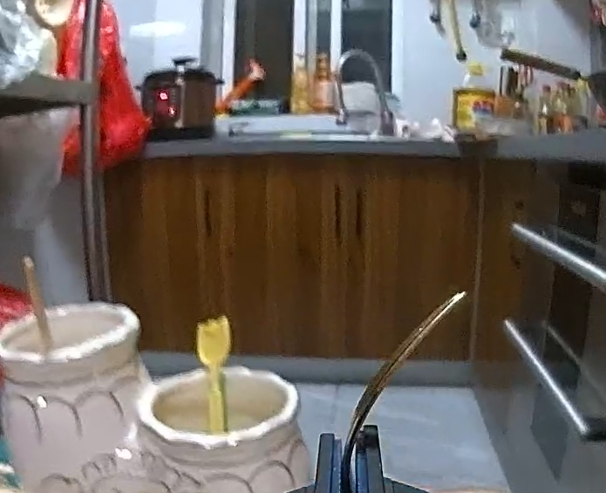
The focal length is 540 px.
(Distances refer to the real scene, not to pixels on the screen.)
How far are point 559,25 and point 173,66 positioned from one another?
139.3 cm

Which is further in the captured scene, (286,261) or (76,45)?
(286,261)

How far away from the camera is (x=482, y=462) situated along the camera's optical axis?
1.228m

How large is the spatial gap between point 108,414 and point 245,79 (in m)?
2.125

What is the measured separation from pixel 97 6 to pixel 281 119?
127.2cm

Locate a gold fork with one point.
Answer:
(394, 369)

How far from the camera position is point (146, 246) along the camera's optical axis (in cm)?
171.2

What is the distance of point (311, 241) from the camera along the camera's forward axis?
1643mm

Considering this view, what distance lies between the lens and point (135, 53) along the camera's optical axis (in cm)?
188.5

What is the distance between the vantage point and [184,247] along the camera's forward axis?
1696 millimetres

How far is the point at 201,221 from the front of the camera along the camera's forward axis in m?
1.673

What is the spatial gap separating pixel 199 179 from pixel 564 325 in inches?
46.13

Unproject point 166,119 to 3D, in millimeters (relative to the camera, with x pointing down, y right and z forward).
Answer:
(-428, -455, 1730)

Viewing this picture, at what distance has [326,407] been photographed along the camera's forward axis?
61.68 inches

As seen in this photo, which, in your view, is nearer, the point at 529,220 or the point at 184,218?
the point at 529,220

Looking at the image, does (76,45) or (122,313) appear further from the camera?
(76,45)

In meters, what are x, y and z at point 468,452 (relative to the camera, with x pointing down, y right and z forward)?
(0.531, 0.429, 1.279)

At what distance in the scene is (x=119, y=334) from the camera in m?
0.250
